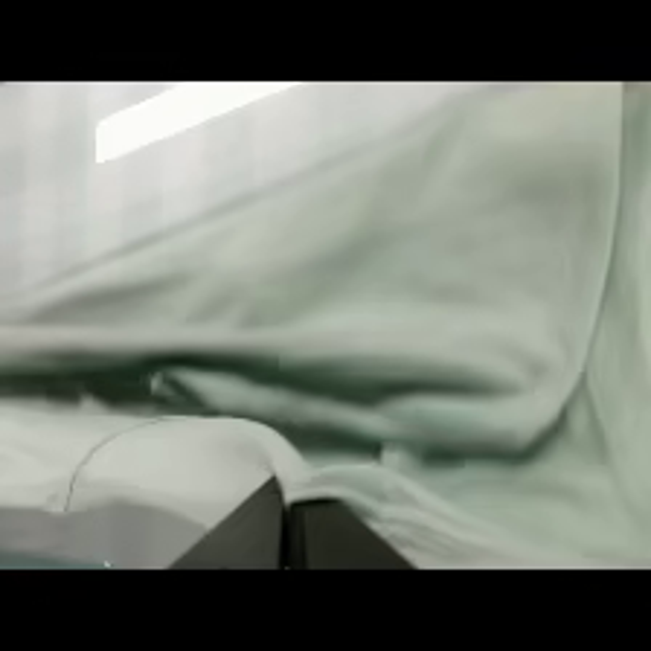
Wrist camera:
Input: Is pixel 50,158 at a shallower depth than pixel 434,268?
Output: no
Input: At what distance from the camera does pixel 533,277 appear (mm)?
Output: About 307 millimetres from the camera.
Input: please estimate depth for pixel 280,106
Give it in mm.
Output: The depth is 396 millimetres.
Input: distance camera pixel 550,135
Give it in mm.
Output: Maybe 303 millimetres.
